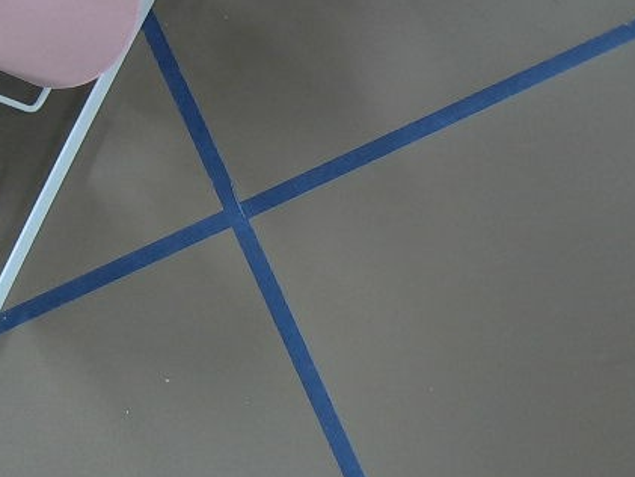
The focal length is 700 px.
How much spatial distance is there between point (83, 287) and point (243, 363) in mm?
92

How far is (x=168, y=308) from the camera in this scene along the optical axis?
1.201 feet

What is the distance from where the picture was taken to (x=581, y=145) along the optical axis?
36.4 centimetres

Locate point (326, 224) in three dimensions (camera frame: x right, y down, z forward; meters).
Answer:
(0.005, -0.008, 0.366)

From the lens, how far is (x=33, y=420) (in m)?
0.365

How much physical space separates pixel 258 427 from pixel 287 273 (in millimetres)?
79

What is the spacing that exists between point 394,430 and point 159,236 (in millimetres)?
157

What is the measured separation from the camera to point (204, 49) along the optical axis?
1.228ft

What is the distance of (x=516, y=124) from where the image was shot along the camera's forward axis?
0.366 meters

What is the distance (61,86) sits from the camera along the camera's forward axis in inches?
12.41

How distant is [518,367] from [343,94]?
0.552 ft

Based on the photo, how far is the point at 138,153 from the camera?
1.220 feet

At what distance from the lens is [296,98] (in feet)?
1.217

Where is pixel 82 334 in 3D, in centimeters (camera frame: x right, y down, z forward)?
(-12.1, 4.9, 36.7)

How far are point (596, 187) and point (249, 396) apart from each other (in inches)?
8.25

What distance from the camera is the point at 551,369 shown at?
0.357 metres

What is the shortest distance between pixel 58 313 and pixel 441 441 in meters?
0.207

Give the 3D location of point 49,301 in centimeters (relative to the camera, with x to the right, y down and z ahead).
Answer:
(-13.9, 3.2, 36.8)
